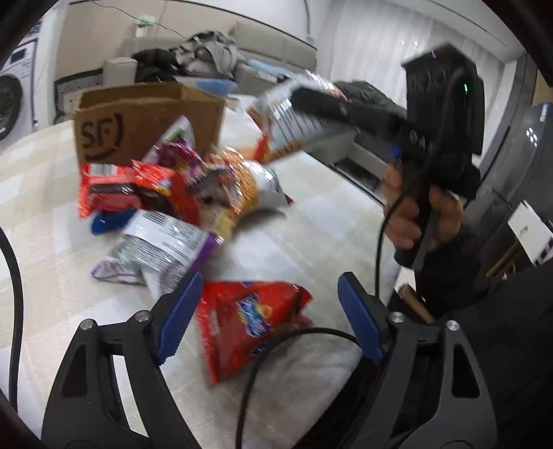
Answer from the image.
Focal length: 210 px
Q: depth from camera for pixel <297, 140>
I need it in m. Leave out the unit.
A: 0.170
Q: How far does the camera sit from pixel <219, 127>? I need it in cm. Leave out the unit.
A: 33.9
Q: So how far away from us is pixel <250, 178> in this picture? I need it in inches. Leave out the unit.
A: 11.7
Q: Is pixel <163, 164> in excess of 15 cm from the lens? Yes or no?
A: Yes
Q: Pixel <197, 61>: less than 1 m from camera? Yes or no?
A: No
